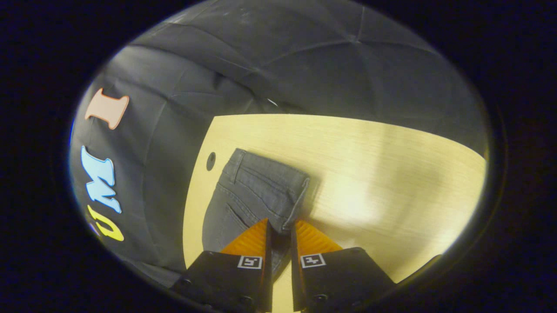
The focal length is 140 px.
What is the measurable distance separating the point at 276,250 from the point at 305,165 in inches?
4.42

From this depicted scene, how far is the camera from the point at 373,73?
0.743ft

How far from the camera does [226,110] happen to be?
1.806ft

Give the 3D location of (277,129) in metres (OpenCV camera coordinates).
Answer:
(-0.003, -0.052, 0.202)

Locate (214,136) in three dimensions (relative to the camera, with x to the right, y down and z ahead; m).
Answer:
(-0.181, -0.077, 0.354)

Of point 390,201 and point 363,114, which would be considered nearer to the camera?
point 390,201

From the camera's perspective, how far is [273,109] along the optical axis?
2.289ft

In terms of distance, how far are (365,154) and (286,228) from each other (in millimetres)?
113

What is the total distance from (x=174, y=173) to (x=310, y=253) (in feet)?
1.929

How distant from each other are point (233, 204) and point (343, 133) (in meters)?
0.180

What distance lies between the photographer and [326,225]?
0.393ft

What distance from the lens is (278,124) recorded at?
0.204 m

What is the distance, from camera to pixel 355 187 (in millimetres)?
114

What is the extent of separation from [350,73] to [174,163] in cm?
70.2

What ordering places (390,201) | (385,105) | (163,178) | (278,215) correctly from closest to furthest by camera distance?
(390,201), (278,215), (385,105), (163,178)

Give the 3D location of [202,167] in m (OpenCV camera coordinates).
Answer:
(-0.213, 0.023, 0.345)

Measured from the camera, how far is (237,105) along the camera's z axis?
1.879 feet

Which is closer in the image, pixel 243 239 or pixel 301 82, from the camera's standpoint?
pixel 243 239

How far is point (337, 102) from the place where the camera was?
427 millimetres

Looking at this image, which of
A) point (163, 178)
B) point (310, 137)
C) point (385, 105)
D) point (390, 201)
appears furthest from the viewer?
point (163, 178)

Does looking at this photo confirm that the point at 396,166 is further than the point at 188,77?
No

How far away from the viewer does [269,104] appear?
64.8cm

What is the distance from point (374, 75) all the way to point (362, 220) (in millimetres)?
383
